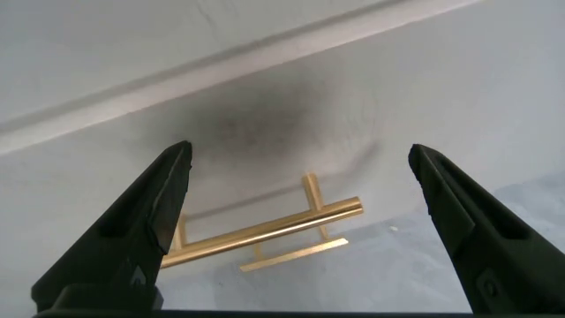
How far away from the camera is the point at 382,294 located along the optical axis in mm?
564

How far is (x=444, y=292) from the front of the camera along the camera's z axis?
545mm

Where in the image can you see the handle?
(264, 231)
